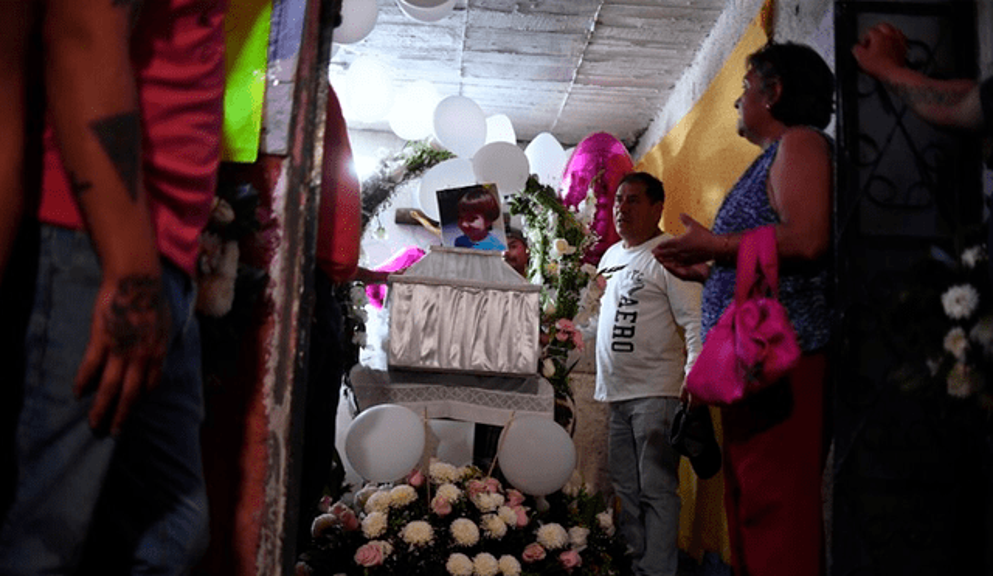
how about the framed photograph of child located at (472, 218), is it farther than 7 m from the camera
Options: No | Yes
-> No
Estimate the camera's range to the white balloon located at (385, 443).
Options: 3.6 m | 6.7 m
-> 3.6 m
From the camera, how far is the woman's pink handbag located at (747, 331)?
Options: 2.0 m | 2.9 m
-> 2.9 m
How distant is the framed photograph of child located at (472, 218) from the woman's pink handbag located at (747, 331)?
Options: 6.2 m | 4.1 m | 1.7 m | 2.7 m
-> 1.7 m
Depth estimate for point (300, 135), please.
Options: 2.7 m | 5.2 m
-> 2.7 m
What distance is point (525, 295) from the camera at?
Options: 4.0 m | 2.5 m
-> 4.0 m
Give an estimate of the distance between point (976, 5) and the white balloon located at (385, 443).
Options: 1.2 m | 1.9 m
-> 1.9 m
